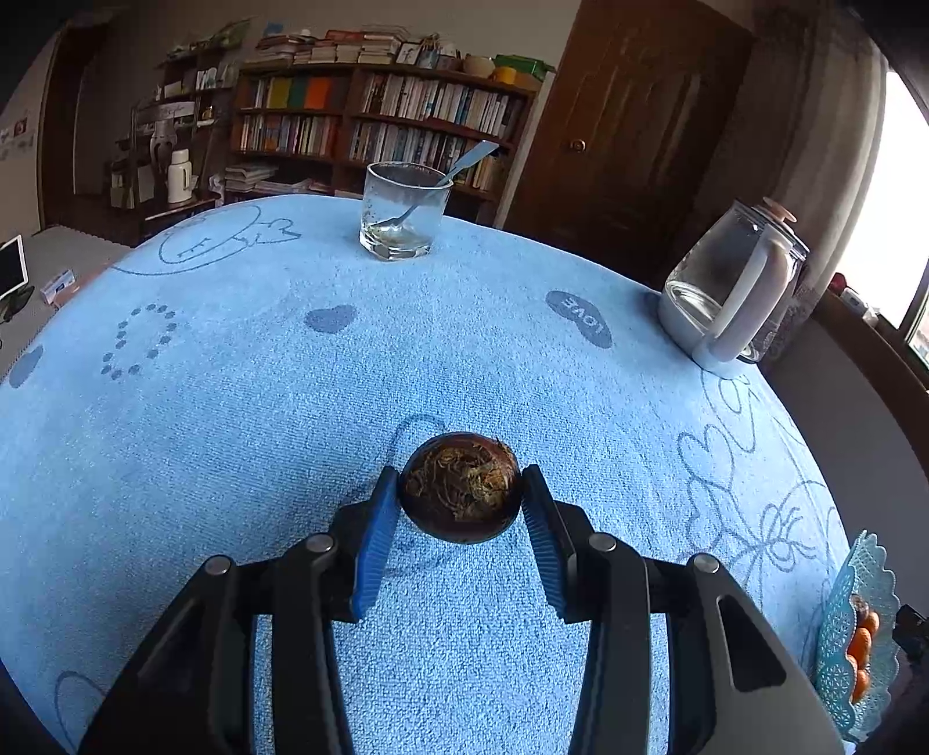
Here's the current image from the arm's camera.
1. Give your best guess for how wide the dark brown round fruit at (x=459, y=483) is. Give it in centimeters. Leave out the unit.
3.9
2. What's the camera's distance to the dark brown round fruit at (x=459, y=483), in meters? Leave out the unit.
0.107
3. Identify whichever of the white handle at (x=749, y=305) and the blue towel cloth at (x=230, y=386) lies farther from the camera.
white handle
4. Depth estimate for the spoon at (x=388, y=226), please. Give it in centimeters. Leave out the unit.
28.4
